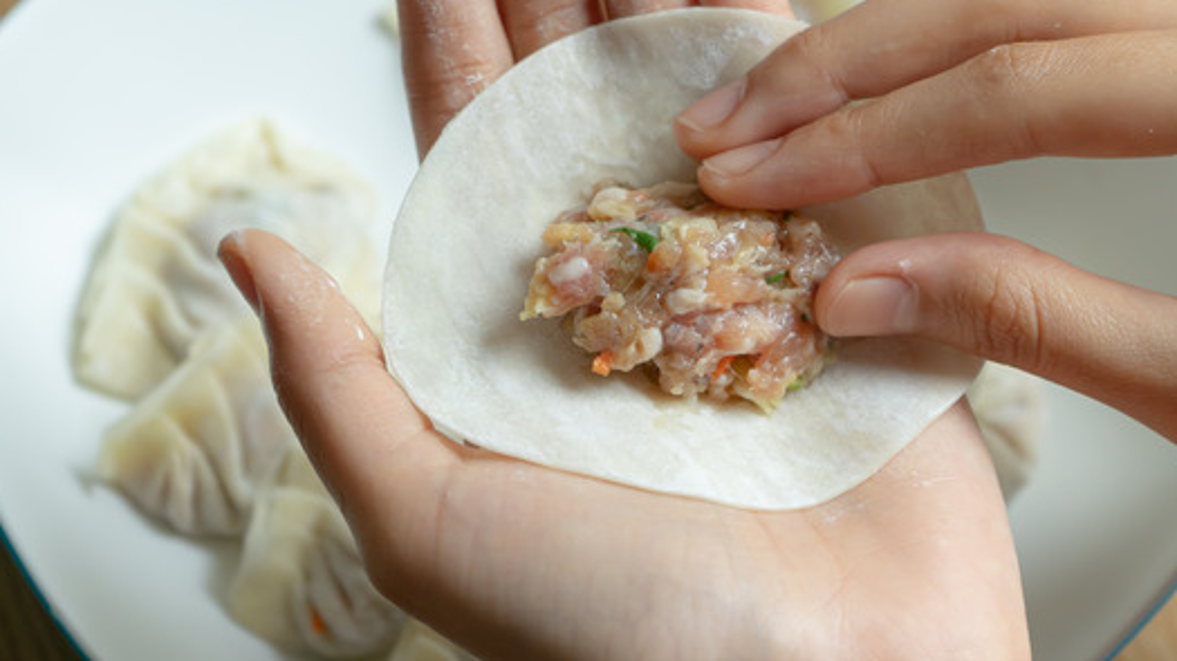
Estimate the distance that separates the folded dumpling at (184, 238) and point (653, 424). about 12.5 cm
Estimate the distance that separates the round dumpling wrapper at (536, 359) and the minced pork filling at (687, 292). about 2.8 cm
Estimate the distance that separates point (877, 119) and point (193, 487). about 14.6 cm
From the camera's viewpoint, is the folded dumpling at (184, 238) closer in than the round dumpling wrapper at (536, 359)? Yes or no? no
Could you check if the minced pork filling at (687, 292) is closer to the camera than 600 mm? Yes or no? yes
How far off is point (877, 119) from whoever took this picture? about 24.8 cm
